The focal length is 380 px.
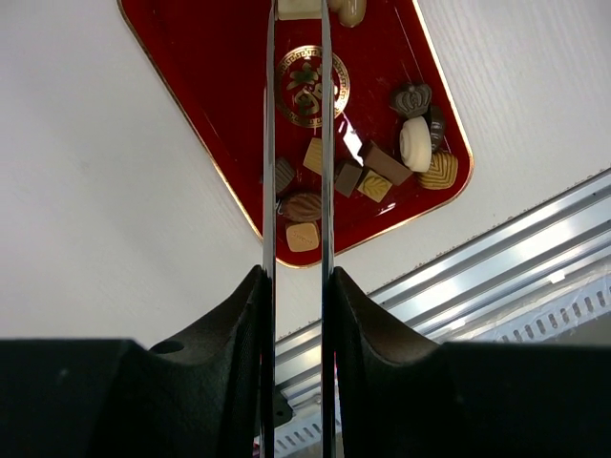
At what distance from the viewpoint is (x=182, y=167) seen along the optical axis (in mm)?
289

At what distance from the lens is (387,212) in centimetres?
29.4

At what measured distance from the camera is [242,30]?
9.91 inches

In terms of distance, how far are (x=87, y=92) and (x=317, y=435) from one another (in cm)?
38.0

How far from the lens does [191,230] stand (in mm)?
309

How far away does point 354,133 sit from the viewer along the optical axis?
0.902ft

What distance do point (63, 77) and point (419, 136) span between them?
0.26 metres

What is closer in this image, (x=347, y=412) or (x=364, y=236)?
(x=347, y=412)

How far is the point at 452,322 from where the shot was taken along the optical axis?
34.1cm

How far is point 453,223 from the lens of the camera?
1.001 ft

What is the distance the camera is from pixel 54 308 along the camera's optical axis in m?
0.34

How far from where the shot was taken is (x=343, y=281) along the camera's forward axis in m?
0.12

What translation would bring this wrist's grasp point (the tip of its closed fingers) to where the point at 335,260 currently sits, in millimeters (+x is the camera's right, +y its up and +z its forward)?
(28, -7, 169)

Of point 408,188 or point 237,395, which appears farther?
point 408,188

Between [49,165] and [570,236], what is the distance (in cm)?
42.5

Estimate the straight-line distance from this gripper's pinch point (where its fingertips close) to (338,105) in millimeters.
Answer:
163

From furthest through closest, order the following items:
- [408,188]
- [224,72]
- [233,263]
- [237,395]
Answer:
1. [233,263]
2. [408,188]
3. [224,72]
4. [237,395]

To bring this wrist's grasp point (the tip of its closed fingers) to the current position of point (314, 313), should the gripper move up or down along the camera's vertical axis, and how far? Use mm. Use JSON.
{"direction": "down", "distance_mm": 56}

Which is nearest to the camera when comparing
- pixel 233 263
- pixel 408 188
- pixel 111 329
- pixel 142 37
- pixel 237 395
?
pixel 237 395

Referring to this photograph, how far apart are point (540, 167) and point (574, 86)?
0.195 ft

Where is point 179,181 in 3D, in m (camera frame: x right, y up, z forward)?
(-0.100, 0.039, 0.294)

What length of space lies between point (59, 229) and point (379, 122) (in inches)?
10.75

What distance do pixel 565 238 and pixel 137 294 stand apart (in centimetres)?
37.1

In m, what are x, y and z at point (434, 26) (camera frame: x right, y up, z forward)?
(0.087, 0.138, 0.251)

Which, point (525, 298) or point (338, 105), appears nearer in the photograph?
point (338, 105)

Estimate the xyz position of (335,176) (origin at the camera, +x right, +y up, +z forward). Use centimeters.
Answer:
(2.1, 4.0, 27.4)

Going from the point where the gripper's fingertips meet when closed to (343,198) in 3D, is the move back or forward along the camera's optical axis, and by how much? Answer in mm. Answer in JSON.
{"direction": "forward", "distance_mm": 144}
